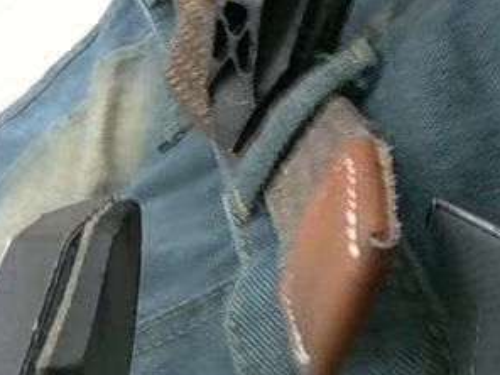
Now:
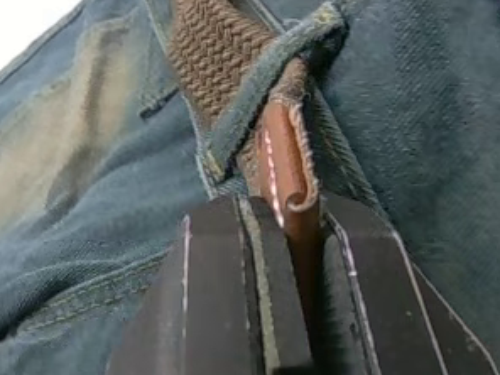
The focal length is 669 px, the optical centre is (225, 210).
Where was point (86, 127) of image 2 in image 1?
[105, 161]
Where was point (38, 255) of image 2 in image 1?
hidden
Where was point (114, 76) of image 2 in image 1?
[132, 106]
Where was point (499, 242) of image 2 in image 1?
out of view
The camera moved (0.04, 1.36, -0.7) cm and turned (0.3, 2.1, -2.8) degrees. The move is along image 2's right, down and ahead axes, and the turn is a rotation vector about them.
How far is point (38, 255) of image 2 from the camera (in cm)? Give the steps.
Same point in image 1: hidden, so can't triangulate
Depth ≈ 24.2 cm
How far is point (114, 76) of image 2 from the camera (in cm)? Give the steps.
Same point in image 1: (132, 106)
Lens distortion: small
With the camera's turn undone = (132, 106) rotated by (-0.3, -2.1, 2.8) degrees = (112, 104)
Shift in y = 104 - 76 = 28 px
Pixels from centre = 104 - 210 = -106 px
Depth = (focal length × move down - pixels from centre × move ahead) / shift = (669 × 1.36 - (-106) × (-0.7)) / 28 = (909.84 - 74.2) / 28 = 835.64 / 28 = 29.8 cm
